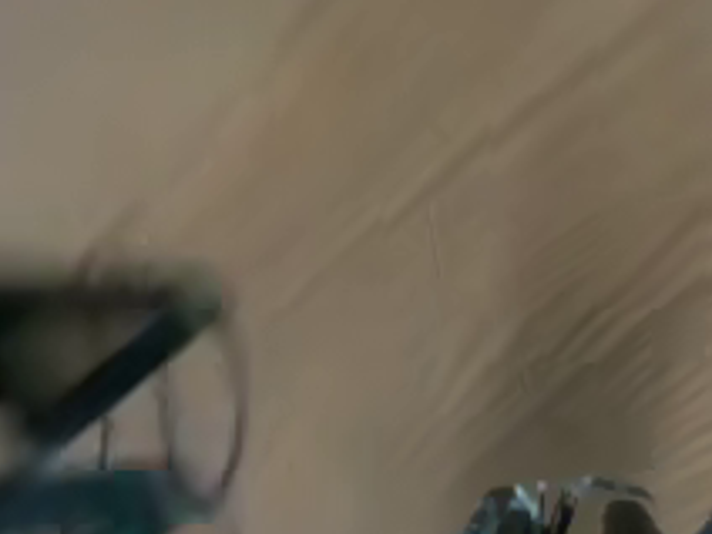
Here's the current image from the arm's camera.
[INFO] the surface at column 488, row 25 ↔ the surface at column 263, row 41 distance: 23.6 cm
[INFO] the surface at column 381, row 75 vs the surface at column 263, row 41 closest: the surface at column 381, row 75
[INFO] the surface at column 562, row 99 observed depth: 48.8 cm
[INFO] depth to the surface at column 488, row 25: 53.3 cm
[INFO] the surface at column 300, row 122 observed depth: 70.6 cm
